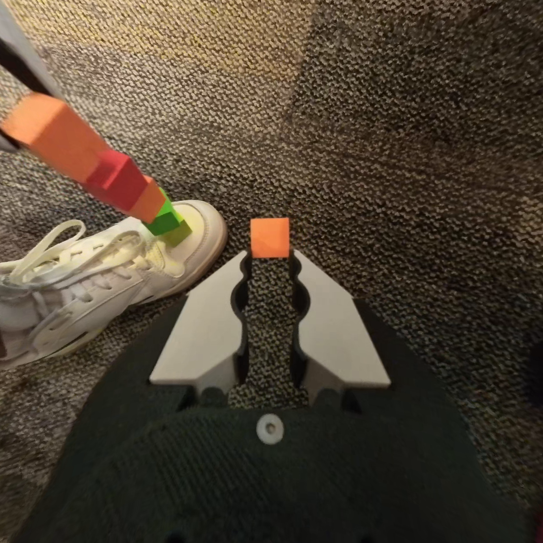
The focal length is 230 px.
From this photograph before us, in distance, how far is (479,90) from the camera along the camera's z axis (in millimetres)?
253

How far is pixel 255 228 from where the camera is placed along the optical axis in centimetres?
15.0

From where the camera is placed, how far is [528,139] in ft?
0.801

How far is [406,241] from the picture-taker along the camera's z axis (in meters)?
0.255

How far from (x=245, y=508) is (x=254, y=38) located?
0.420 metres

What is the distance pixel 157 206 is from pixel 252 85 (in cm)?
22.3

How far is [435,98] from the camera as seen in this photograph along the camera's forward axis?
0.258m

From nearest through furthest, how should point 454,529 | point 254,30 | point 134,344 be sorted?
1. point 454,529
2. point 134,344
3. point 254,30

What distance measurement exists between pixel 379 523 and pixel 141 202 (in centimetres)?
19.0

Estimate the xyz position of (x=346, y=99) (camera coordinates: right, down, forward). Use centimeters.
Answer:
(8.9, -20.4, 27.1)

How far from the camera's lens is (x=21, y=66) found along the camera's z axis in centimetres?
9.7

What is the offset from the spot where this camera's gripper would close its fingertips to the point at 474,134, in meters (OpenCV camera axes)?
(0.225, -0.136, 0.099)

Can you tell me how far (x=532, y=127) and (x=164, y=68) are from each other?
17.39 inches

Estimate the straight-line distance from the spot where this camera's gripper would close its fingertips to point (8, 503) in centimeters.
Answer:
48.6

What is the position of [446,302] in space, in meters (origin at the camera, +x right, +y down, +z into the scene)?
(0.190, 0.034, 0.247)

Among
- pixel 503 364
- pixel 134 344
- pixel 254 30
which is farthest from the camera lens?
pixel 254 30

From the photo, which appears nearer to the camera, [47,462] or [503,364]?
[503,364]

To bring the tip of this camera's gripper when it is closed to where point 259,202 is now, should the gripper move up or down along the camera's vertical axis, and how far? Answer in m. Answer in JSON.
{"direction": "up", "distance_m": 0.070}

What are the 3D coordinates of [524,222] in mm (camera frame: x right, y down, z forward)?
(268, -52, 241)

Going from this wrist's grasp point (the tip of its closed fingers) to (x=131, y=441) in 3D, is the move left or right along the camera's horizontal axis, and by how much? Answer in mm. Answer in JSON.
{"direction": "left", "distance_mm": 30}

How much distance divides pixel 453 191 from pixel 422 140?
67 millimetres

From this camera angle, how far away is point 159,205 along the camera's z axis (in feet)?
0.593

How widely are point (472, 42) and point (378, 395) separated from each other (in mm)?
401

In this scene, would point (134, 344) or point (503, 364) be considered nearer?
point (134, 344)

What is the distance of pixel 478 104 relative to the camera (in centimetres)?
25.2

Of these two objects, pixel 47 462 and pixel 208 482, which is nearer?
pixel 208 482

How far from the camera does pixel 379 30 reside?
0.270m
